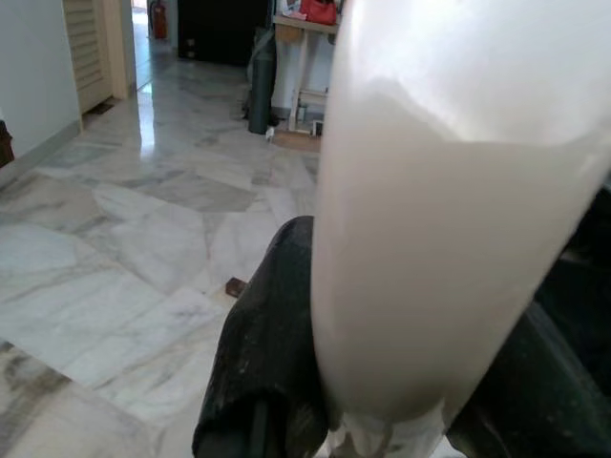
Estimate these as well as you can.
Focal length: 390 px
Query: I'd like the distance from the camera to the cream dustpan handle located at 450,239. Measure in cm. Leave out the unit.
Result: 5.7
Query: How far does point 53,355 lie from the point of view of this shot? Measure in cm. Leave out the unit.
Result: 97.1
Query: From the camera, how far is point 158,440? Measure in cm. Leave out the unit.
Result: 84.9
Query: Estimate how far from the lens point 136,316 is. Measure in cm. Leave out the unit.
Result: 111.5
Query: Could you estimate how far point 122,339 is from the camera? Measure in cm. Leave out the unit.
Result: 104.2
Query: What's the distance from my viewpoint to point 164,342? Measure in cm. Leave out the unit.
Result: 105.4
